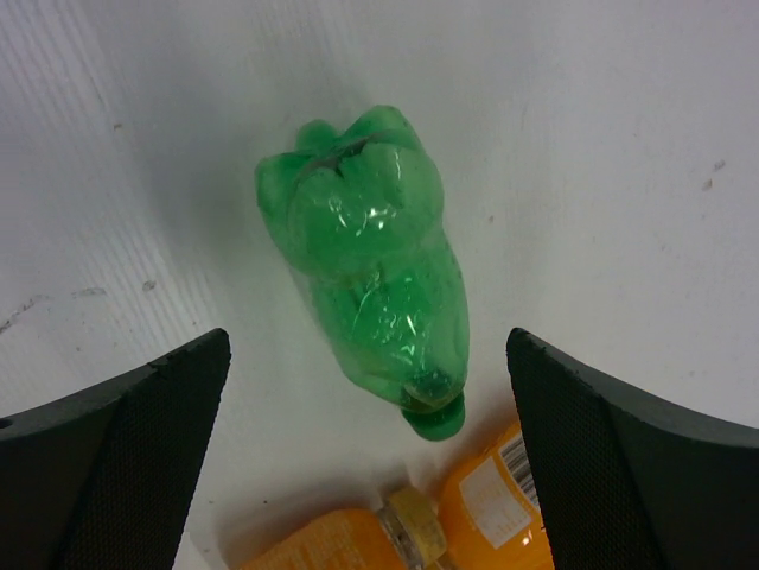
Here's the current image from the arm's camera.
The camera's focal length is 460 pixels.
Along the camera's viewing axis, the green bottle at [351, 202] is 14.4 cm out.
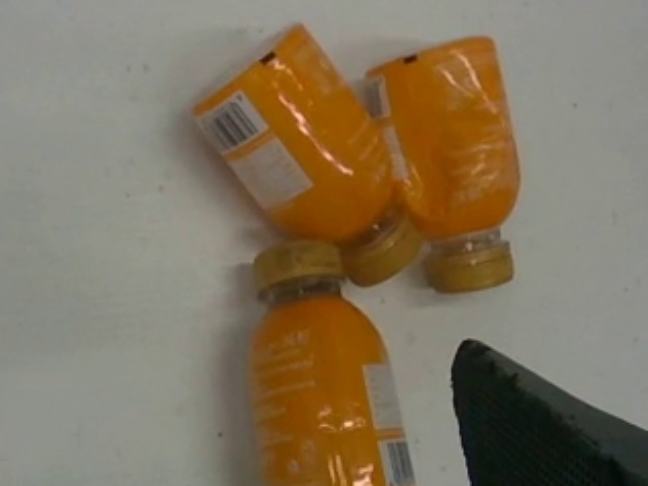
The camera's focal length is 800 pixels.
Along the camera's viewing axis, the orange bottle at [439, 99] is 36.2 cm out.
